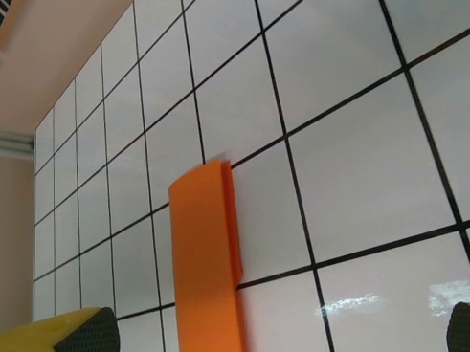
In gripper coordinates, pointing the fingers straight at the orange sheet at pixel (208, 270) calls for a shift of 6.1cm to the left and 14.3cm down.
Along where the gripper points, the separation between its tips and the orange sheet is 19.7cm.
